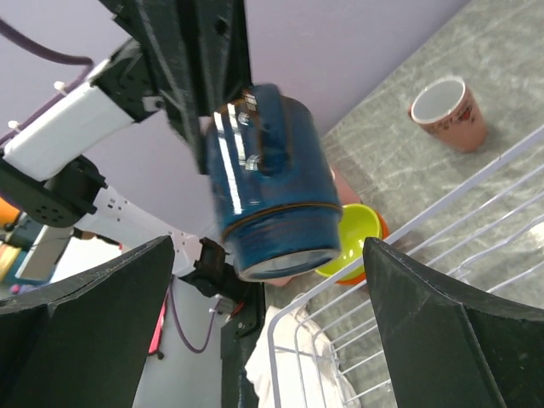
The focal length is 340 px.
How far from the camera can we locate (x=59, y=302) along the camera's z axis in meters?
0.076

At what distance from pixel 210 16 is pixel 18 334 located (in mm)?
183

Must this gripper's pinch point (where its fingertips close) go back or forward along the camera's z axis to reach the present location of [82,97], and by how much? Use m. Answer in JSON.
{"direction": "forward", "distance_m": 0.184}

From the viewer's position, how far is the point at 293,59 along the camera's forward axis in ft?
2.229

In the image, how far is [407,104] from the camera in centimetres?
58.7

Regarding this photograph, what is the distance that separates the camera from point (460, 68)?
53.2 centimetres

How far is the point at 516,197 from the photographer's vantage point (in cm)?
37.4

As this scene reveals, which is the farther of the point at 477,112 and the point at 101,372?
the point at 477,112

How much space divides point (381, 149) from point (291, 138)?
46.5 cm

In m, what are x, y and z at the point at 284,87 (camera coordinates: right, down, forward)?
(0.013, -0.247, 0.716)

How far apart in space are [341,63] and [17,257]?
8.576 feet

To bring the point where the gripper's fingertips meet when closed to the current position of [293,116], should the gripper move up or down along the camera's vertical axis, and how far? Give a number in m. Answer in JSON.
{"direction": "up", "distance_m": 0.061}

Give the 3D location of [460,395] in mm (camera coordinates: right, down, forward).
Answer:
(40, 43, 73)

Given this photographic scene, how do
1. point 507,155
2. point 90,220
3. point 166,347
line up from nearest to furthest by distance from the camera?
point 507,155
point 90,220
point 166,347

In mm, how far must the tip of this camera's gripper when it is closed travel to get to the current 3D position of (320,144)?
61

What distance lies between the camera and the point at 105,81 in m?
0.316

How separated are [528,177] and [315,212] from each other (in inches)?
12.35

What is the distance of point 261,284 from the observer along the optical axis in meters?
0.655

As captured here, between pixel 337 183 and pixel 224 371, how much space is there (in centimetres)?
40.0

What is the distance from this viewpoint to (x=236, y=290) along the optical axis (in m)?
0.647

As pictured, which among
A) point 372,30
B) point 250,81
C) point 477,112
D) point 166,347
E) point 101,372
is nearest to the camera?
point 101,372

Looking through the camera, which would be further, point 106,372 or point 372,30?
point 372,30

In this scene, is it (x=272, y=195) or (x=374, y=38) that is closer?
(x=272, y=195)

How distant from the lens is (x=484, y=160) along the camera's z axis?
425 mm

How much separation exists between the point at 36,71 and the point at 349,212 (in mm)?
649

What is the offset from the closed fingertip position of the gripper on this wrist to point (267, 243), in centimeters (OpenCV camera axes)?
(0.1, -0.1, -0.5)

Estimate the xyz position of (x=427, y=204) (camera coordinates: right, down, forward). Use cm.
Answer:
(20.5, 0.3, 45.7)
